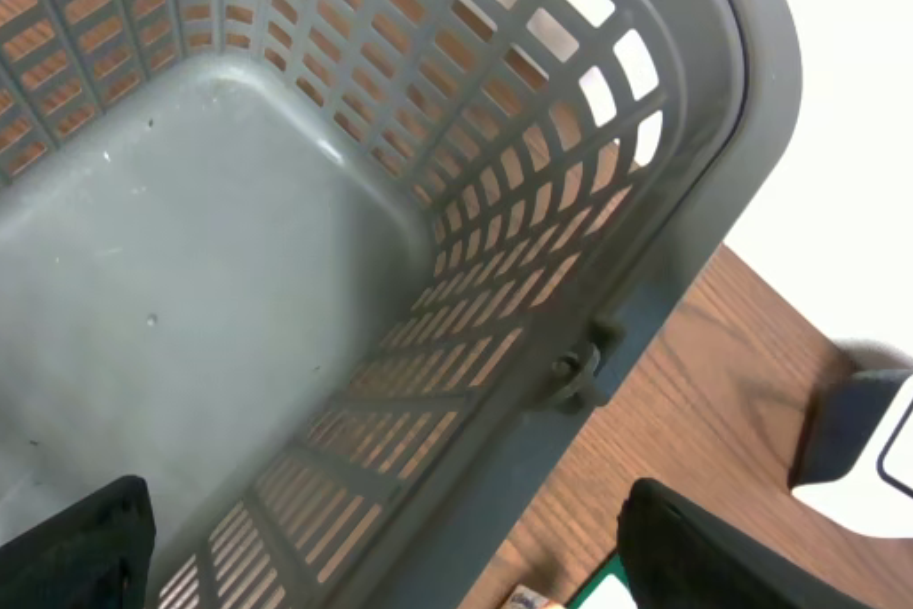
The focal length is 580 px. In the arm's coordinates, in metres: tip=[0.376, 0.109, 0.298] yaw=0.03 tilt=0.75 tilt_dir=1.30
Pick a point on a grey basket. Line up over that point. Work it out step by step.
Grey basket: at (221, 288)
Spot straight below the gripper: (262, 470)
Offset right in the picture ~ -0.032 m
Offset up in the picture ~ 0.114 m
Picture right, in the arm's axes = (cos(yaw), sin(yaw)) = (cos(0.03), sin(0.03)) = (1.000, 0.030)
Picture up, in the arm's axes = (-sin(yaw), cos(yaw)) = (-0.030, 1.000)
Move = offset right * picture right + offset up * picture up = -0.032 * (1.000, 0.030) + 0.114 * (-0.030, 1.000) = (-0.035, 0.113) m
New position = tip + move = (0.376, 0.109) + (-0.035, 0.113) = (0.341, 0.222) m
Length of the move = sqrt((-0.035)**2 + 0.113**2) = 0.118 m
Lined up to begin with (within 0.02 m)? 0.118 >= 0.02, so no
